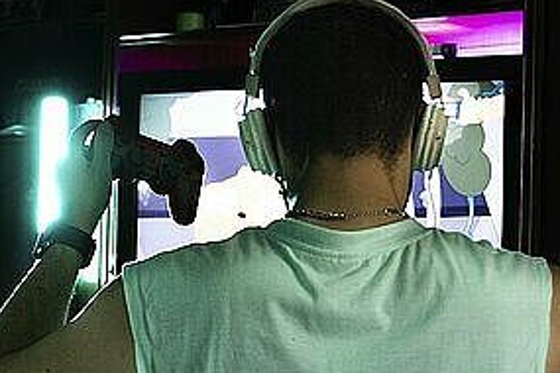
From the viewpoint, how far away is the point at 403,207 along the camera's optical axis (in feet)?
3.99

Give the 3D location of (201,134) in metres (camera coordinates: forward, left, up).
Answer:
(3.02, 0.16, 0.11)

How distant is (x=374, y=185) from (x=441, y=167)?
5.21 ft

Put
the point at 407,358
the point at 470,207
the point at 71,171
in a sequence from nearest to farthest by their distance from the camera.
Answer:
the point at 407,358 < the point at 71,171 < the point at 470,207

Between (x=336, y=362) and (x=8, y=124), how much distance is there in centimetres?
274

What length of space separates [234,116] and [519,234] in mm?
670

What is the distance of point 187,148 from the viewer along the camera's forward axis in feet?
4.46

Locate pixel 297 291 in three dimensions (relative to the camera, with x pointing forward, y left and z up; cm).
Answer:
(109, -1, -8)

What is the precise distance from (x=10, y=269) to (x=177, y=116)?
0.53m

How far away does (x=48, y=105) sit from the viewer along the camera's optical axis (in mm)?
3254

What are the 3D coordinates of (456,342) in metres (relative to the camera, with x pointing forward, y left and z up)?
(1.09, -0.13, -0.12)

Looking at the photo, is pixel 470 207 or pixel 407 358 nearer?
pixel 407 358

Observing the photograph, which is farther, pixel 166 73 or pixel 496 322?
pixel 166 73

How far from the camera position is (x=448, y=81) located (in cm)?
276

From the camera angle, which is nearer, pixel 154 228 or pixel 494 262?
pixel 494 262

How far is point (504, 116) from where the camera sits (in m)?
2.71

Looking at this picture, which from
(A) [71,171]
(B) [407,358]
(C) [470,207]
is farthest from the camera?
(C) [470,207]

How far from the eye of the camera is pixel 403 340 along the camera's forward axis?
1.08 m

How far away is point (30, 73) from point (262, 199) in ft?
3.49

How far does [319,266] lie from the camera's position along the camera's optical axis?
1103 mm

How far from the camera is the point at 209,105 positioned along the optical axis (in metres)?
3.02

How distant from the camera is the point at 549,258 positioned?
2599 mm

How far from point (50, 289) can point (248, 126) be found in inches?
9.2
